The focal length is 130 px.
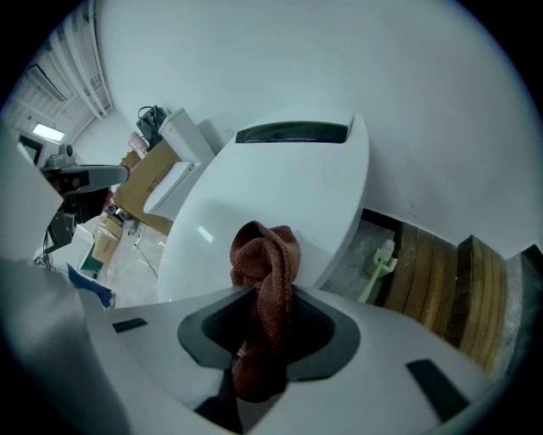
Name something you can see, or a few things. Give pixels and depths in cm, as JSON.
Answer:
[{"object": "brown cloth", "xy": [264, 255], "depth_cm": 10.9}]

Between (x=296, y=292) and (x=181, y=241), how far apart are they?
0.27 metres

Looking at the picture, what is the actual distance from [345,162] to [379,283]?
0.55 m

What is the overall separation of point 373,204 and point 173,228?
74.2 centimetres

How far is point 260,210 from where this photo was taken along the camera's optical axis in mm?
197

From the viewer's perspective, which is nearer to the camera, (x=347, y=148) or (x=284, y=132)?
(x=347, y=148)

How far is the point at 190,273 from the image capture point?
7.92 inches

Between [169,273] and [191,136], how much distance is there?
73.9cm

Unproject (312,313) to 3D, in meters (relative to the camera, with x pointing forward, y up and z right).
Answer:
(0.067, -0.057, 0.025)

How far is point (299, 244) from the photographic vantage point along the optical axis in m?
0.15

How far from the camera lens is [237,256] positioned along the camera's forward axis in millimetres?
112

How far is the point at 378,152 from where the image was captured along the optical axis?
1.032 feet

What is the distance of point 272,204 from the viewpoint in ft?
0.63

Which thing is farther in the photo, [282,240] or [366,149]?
[366,149]

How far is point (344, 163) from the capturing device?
170mm

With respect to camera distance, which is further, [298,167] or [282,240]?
[298,167]

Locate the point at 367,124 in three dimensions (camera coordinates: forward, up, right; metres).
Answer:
(0.271, 0.283, 0.282)

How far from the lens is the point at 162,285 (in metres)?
0.21
